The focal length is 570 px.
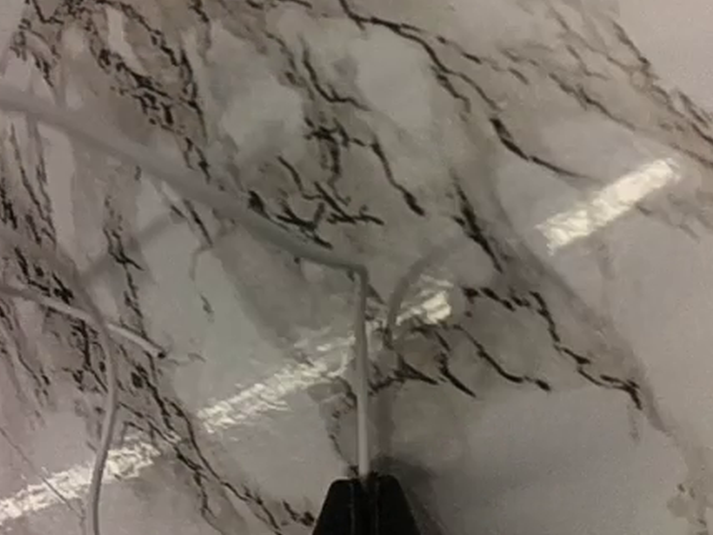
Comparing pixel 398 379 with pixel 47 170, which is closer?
pixel 398 379

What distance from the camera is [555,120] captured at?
94 millimetres

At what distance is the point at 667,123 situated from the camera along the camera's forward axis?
89 millimetres

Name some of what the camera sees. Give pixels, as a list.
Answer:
- thin pale cable (359,386)

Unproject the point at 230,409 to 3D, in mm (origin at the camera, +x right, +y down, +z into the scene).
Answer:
(-24, 28, 107)

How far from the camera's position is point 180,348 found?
0.361 ft

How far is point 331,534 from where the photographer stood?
7.8cm

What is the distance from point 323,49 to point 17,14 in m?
0.092

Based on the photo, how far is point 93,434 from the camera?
0.115 m

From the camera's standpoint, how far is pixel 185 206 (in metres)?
0.110

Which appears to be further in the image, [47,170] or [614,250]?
[47,170]

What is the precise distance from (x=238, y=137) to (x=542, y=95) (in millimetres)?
58

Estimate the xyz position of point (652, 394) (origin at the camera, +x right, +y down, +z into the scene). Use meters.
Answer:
(0.051, 0.023, 0.089)

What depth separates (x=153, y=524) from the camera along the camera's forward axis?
0.111 metres

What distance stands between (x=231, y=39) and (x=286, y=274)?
50mm

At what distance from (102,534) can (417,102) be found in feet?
0.382

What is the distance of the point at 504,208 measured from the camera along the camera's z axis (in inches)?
3.78
